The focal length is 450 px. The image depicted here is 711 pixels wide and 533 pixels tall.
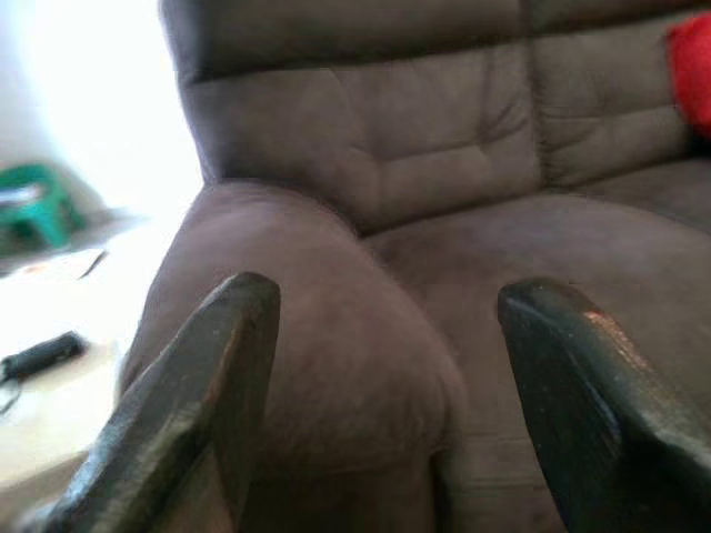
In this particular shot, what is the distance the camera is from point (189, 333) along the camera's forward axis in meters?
0.070

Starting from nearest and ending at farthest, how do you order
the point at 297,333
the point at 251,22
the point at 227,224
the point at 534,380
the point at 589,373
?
the point at 589,373, the point at 534,380, the point at 297,333, the point at 227,224, the point at 251,22

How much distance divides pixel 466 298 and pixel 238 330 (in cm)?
50.0

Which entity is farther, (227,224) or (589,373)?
(227,224)

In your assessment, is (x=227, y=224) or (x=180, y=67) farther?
(x=180, y=67)

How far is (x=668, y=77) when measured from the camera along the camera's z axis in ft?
3.086

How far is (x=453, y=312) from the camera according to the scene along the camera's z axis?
0.528m

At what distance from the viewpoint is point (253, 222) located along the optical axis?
1.793 ft

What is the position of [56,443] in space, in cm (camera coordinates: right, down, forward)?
(-38.8, 22.9, 56.8)

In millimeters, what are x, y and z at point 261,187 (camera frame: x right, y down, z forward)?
(-175, -137, 799)

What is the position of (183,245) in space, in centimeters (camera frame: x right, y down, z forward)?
(-20.7, -2.2, 52.7)

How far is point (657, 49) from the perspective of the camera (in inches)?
36.93

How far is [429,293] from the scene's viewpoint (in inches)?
22.64

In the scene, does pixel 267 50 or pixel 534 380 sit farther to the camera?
pixel 267 50

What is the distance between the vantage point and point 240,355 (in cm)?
6.9

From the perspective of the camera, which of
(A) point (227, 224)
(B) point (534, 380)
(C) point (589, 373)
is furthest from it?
(A) point (227, 224)

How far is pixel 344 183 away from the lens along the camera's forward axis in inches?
32.15

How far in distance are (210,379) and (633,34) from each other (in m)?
1.167

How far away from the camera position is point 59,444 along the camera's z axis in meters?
0.565

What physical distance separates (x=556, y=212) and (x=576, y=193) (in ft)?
0.569

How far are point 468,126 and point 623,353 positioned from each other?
2.840 feet

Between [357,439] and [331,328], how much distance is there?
8.2 cm

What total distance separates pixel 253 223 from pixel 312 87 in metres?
0.396
